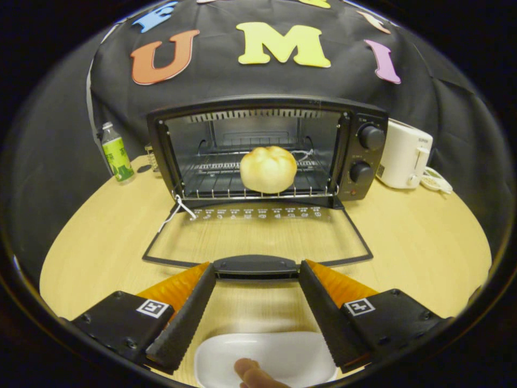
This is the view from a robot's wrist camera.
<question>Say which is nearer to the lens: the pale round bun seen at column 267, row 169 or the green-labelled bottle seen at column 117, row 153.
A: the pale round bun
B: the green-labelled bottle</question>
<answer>A: the pale round bun</answer>
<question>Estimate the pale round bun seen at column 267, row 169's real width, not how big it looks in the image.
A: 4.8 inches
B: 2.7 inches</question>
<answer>B: 2.7 inches</answer>
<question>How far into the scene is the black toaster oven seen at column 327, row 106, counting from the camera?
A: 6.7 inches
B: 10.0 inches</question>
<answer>A: 6.7 inches</answer>
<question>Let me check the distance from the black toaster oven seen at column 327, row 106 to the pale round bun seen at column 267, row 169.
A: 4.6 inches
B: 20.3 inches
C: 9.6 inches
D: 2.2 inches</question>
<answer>A: 4.6 inches</answer>
